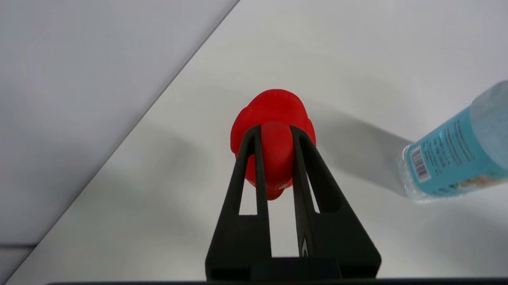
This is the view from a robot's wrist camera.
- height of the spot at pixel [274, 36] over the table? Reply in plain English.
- Its height is 0.0 inches.
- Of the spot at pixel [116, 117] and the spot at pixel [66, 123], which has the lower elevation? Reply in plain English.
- The spot at pixel [116, 117] is lower.
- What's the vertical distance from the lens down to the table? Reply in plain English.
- It's 10.4 inches up.
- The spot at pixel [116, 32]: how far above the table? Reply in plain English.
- Its height is 3.6 inches.
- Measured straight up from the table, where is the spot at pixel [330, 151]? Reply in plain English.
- It's 0.0 inches up.
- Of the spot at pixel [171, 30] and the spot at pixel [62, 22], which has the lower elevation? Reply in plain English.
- The spot at pixel [171, 30] is lower.
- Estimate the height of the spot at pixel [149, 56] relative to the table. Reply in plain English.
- It's 1.8 inches up.
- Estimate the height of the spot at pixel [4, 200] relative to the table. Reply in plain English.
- Its height is 2.4 inches.
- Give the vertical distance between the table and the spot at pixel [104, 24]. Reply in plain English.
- Its height is 4.0 inches.
